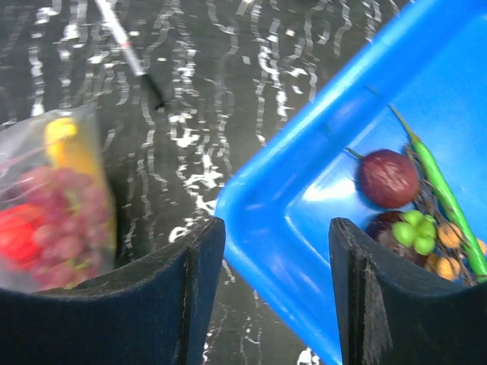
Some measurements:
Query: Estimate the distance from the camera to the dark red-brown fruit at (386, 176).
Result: 30.5 cm.
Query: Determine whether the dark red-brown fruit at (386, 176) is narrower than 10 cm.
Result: Yes.
